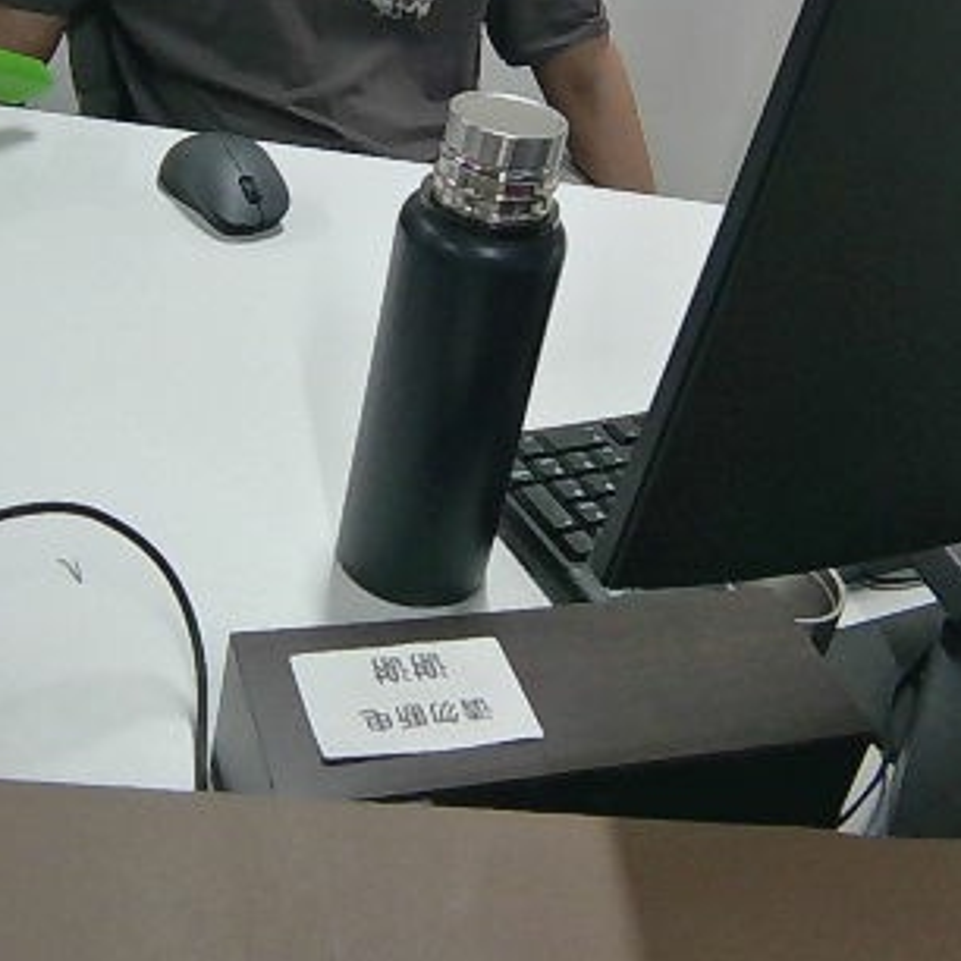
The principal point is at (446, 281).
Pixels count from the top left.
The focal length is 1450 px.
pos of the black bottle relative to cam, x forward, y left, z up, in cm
[57.0, -1.1, 0.5]
